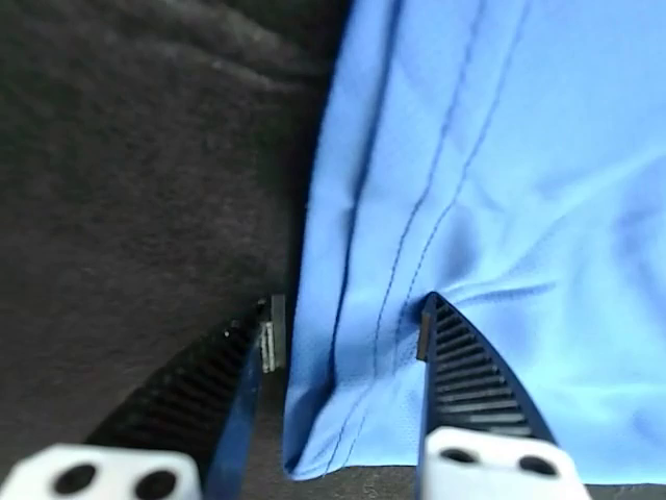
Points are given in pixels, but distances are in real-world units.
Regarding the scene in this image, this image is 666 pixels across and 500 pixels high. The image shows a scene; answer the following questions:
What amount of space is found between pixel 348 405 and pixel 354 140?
0.272 ft

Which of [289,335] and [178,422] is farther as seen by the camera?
[289,335]

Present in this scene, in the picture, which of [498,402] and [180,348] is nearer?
[498,402]

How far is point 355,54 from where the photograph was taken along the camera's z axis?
0.097 meters

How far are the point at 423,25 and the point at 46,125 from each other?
82mm

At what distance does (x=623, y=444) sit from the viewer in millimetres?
170

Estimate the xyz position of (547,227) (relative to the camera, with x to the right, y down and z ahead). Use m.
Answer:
(0.061, -0.004, 0.127)

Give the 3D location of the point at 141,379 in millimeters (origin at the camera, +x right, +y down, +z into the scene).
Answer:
(-55, 42, 145)

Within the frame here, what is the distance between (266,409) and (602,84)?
0.452 feet

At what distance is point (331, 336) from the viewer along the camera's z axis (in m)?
0.134

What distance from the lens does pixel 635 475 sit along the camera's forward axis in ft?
0.565

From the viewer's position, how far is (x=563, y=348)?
14.7 cm

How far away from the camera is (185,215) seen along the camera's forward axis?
116mm

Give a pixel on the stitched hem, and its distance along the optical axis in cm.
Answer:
(359, 313), 13.0 cm

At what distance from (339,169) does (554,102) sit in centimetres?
5.1

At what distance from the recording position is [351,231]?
0.388ft

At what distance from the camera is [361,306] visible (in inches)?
5.08

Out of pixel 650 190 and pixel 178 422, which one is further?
pixel 650 190
